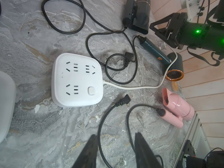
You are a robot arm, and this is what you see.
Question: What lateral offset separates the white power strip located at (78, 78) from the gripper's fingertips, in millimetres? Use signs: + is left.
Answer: 73

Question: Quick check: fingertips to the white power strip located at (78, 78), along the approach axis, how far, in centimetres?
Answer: 12.3

